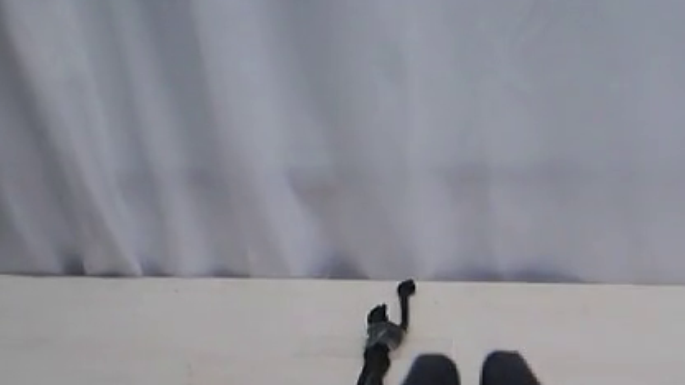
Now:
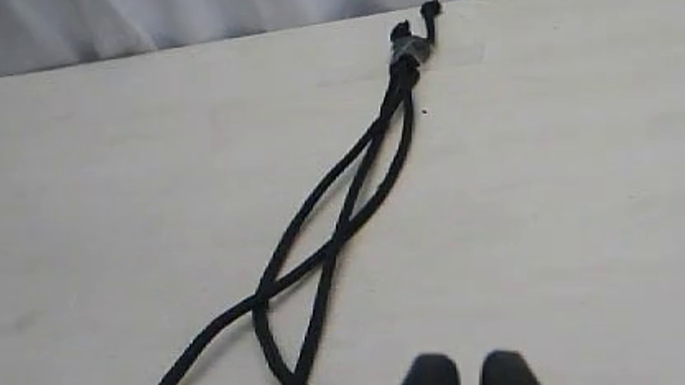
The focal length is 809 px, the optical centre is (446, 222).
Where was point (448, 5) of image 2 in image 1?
[422, 286]
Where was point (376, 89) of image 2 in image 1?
[347, 370]
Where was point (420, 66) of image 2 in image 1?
[392, 353]
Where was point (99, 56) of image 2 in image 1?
[85, 272]
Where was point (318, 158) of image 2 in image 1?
out of view
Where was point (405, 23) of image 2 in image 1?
[383, 307]
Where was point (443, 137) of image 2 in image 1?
out of view
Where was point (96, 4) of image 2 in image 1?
[93, 227]
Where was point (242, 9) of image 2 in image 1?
[232, 253]
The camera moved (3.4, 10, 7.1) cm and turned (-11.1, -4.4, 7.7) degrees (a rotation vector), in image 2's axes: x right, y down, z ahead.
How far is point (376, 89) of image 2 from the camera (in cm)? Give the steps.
In image 1: (347, 370)
Lens distortion: small
Corrected for the turn = (347, 370) rotated by (11.1, 4.4, -7.7) degrees = (421, 219)
Parallax in y = 219 − 89 = 130 px
Pixels from centre = 219 − 222 = -3 px
Depth = (focal length × move down − pixels from centre × move ahead) ÷ parallax = (809 × 10 − (-3) × 7.1) ÷ 130 = (8090 − (-21.3)) ÷ 130 = 8111.3 ÷ 130 = 62.4 cm
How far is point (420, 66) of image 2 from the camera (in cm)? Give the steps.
In image 1: (392, 353)
Lens distortion: small
Corrected for the turn = (392, 353) rotated by (11.1, 4.4, -7.7) degrees = (462, 197)
Parallax in y = 197 − 66 = 131 px
Pixels from centre = 197 − 222 = -25 px
Depth = (focal length × move down − pixels from centre × move ahead) ÷ parallax = (809 × 10 − (-25) × 7.1) ÷ 131 = (8090 − (-177.5)) ÷ 131 = 8267.5 ÷ 131 = 63.1 cm
